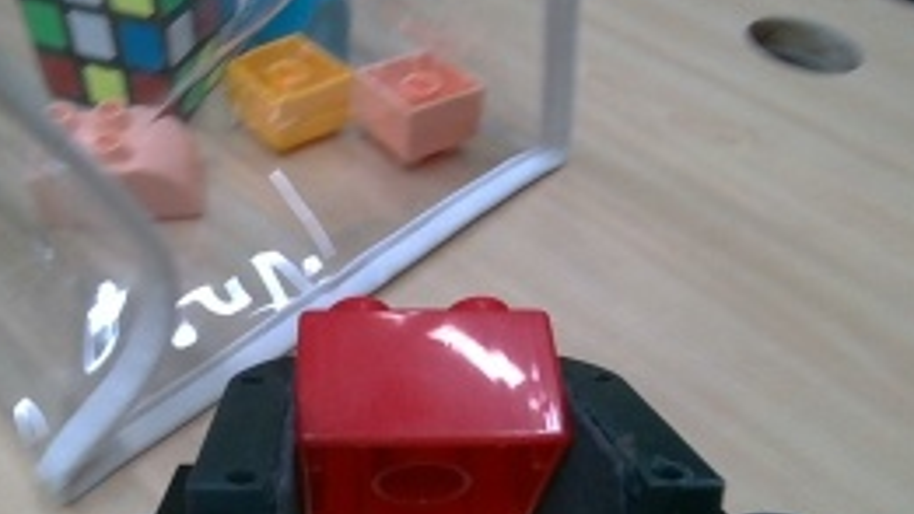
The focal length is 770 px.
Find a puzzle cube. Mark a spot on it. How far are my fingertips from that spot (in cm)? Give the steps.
Where the fingertips would meet: at (416, 408), depth ~ 11.2 cm
Puzzle cube: at (127, 5), depth ~ 23.5 cm
Forward = object depth - fingertip depth = 23.5 - 11.2 = 12.3 cm
Right of the fingertips ~ -8.0 cm
Down from the fingertips ~ -11.8 cm
Distance = sqrt(forward**2 + right**2 + down**2) = sqrt(12.3**2 + (-8.0)**2 + (-11.8)**2) = 18.8 cm
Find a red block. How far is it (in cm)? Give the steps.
Location: (432, 410)
Opposite edges: (295, 419), (565, 419)
Size in pixels = 565 - 295 = 270 px
Real size ~ 3.0 cm
Depth = focal length * real size / size in pixels = 770 * 3.0 / 270 = 8.6 cm
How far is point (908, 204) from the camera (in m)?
0.271
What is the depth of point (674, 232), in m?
0.252
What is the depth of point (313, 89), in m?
0.251
